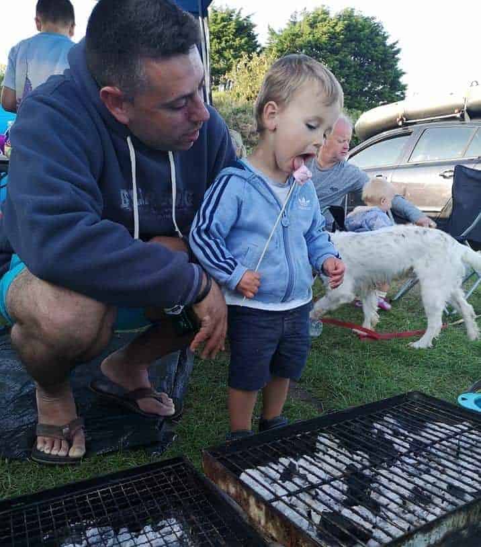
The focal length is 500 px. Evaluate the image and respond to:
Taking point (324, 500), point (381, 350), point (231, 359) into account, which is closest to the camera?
point (324, 500)

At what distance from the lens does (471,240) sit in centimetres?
488

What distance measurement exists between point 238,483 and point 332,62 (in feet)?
123

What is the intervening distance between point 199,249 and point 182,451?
0.90 meters

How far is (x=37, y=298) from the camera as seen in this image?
179 cm

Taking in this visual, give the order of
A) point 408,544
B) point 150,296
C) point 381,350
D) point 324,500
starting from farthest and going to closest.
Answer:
point 381,350, point 150,296, point 324,500, point 408,544

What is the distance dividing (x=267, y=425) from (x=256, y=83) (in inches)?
943

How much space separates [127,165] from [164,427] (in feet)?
3.92

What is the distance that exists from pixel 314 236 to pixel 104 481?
1.34m

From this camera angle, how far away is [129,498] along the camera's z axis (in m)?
1.44

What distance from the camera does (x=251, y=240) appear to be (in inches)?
79.1

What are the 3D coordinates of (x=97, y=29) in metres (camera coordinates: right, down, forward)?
(-0.49, -0.84, 1.74)

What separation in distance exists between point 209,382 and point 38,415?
105 centimetres

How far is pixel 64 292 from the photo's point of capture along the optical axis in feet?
5.84

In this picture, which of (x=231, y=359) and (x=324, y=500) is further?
(x=231, y=359)

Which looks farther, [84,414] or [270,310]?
[84,414]

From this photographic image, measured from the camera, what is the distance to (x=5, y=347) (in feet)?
10.2

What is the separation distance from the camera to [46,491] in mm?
1419

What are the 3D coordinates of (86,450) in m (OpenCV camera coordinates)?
(-0.64, 0.73, 2.08)

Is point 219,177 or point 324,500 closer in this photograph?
point 324,500

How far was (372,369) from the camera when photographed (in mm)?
3279

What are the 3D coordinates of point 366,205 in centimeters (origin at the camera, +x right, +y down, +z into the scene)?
(131, -70, 525)

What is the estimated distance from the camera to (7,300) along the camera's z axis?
1.91 m
